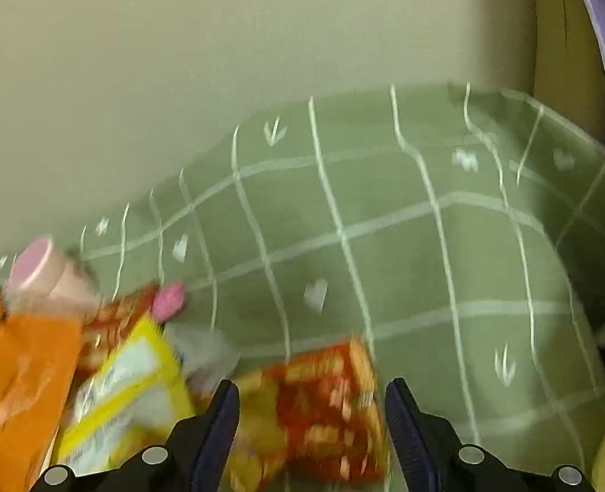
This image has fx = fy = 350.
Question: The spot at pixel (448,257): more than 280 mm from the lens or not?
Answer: No

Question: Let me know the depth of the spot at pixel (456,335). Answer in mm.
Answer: Depth: 135 mm.

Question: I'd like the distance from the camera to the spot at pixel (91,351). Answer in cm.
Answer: Roughly 16.7 cm.

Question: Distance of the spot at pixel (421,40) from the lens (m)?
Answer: 0.184 m.

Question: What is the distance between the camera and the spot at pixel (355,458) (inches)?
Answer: I'd estimate 4.6 in.

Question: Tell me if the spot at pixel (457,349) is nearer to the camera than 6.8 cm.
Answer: No

